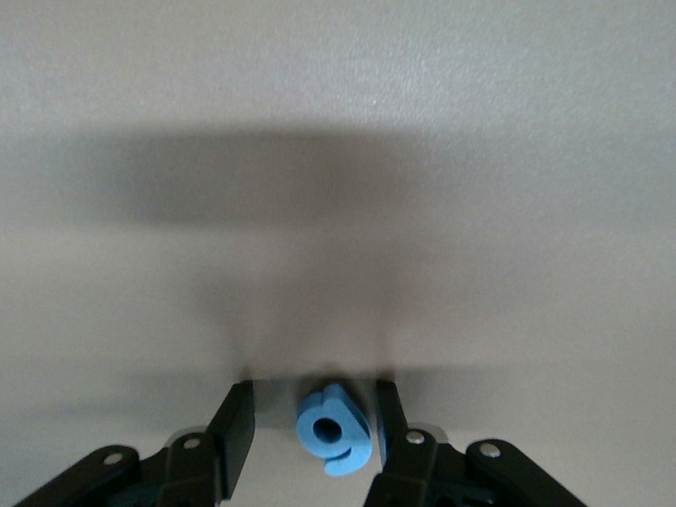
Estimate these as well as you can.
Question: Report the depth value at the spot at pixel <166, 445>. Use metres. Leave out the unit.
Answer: 0.158

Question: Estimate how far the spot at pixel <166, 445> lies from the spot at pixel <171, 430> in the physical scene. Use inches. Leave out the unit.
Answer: 0.2

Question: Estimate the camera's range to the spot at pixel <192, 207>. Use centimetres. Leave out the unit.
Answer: 13.4

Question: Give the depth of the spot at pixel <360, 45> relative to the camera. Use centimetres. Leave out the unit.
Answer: 12.0

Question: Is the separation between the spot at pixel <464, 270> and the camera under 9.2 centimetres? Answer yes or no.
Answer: No

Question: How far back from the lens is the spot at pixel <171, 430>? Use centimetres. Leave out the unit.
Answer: 15.9

